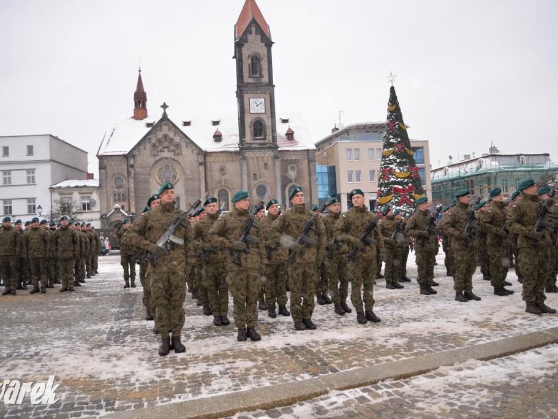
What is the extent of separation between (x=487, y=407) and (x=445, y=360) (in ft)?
3.57

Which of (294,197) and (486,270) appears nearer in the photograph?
(294,197)

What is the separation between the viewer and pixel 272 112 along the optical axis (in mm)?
46370

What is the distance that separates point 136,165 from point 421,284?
134ft

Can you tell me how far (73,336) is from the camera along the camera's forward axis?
21.5 ft

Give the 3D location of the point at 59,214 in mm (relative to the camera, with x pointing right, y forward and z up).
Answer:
(-22853, 43217, -507)

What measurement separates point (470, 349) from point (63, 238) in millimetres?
11264

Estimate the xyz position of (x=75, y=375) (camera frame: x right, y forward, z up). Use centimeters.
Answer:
(-231, 472, -188)

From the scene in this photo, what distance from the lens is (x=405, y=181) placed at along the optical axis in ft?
90.1

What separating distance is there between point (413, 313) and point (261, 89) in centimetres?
4198

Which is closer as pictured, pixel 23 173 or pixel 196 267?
pixel 196 267

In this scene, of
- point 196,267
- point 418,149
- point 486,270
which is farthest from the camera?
point 418,149

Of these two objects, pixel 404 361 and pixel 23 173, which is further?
pixel 23 173

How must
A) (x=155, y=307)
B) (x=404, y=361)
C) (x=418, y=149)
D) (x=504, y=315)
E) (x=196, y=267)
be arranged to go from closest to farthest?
1. (x=404, y=361)
2. (x=155, y=307)
3. (x=504, y=315)
4. (x=196, y=267)
5. (x=418, y=149)

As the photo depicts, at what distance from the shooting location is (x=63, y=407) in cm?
388

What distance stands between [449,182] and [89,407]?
70735mm

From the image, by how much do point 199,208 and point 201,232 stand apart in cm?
125

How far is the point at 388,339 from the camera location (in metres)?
5.70

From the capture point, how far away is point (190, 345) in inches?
230

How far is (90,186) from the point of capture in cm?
4698

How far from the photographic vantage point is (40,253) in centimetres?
1206

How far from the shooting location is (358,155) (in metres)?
55.4

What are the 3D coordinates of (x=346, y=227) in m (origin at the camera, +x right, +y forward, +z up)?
(1.18, 7.31, -0.31)
